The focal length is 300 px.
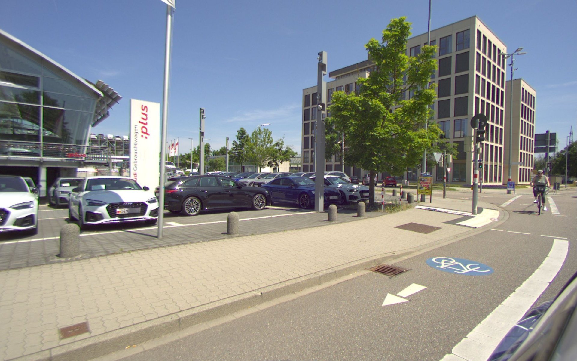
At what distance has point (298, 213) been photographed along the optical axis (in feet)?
35.0

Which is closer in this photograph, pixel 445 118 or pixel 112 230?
pixel 112 230

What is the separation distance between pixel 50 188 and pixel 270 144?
22.7m

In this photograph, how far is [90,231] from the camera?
23.1 ft

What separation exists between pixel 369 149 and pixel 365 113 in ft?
4.69

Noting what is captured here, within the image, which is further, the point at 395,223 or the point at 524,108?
the point at 524,108

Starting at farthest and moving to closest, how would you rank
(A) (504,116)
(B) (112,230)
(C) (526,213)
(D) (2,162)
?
1. (A) (504,116)
2. (D) (2,162)
3. (C) (526,213)
4. (B) (112,230)

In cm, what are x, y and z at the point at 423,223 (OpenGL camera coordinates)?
(409, -130, -876)

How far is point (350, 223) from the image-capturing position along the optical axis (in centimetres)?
821

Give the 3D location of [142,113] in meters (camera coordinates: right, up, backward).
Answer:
(-5.91, 2.53, -12.41)

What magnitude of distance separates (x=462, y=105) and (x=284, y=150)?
31.3m

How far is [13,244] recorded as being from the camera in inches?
223

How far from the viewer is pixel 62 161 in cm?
1940

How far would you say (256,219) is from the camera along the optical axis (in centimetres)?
906

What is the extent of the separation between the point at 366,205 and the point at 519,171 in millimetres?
73134

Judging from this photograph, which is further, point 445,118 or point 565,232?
point 445,118

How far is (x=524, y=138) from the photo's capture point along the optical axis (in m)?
67.8

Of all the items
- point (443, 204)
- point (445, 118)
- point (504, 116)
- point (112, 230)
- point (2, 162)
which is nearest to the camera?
point (112, 230)

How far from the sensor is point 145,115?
40.8ft

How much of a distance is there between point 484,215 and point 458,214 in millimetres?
844

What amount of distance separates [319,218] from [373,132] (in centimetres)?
354

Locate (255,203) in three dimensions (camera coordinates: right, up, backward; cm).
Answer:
(-120, -105, -1226)

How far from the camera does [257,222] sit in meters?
8.38
